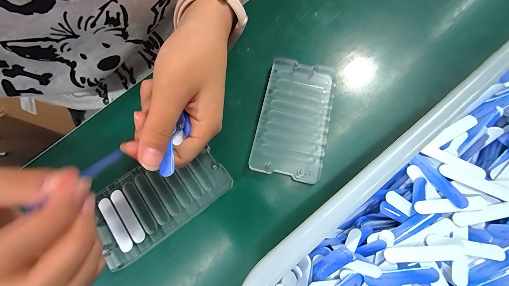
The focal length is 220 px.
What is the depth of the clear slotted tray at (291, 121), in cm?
22.2
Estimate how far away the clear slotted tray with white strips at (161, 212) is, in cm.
20.1
